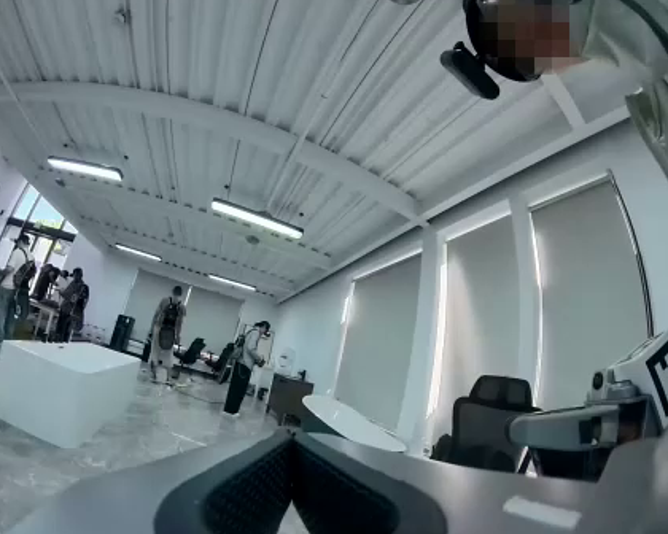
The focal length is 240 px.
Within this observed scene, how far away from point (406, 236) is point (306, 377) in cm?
287.9

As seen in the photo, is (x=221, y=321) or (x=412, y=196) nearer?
(x=412, y=196)

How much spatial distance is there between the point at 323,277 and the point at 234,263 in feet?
6.754

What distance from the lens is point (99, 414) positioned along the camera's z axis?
3.465 feet

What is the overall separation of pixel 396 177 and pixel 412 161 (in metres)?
0.253

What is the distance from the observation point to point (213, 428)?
6.893 feet

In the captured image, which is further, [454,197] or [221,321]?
[221,321]

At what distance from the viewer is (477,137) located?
186.5 cm

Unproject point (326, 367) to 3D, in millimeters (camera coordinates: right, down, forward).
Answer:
(-78, 1611, 3619)

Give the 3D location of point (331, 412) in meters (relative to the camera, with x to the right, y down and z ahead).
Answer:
(0.024, 1.577, 2.317)

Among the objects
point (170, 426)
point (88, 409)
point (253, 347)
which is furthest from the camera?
point (253, 347)

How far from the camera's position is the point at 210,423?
7.247ft

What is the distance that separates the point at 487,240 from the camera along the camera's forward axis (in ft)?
7.144

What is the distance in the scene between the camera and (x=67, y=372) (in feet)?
2.664

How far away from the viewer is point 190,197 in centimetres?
310.2

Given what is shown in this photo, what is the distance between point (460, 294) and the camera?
223.1 centimetres

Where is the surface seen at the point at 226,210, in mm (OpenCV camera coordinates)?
(-1263, -723, 2721)

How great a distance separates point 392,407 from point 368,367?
25.93 inches

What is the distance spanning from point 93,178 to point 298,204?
332.3 cm

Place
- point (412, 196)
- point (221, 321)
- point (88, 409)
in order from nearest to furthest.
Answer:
1. point (88, 409)
2. point (412, 196)
3. point (221, 321)

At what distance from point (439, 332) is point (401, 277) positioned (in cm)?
103.3

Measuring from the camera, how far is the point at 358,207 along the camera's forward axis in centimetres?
300.7
